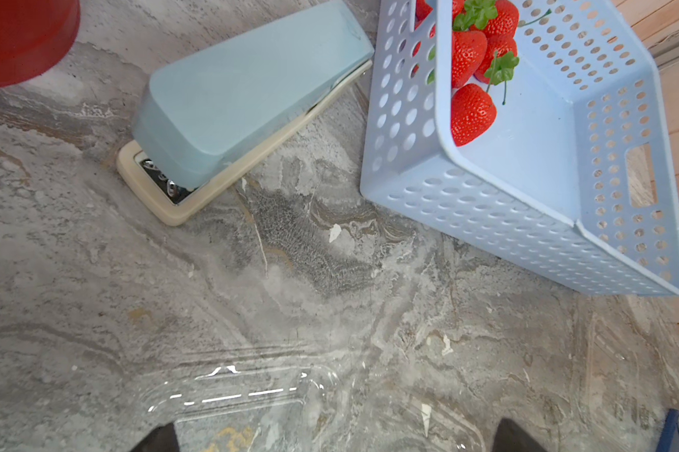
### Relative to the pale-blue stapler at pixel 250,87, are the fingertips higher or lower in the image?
The fingertips are lower in the image.

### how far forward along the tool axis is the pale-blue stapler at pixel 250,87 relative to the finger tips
Roughly 0.081 m.

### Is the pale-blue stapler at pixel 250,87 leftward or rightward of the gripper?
Looks like left.

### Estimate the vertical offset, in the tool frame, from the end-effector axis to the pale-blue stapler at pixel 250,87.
Move the gripper 0.078 m up.

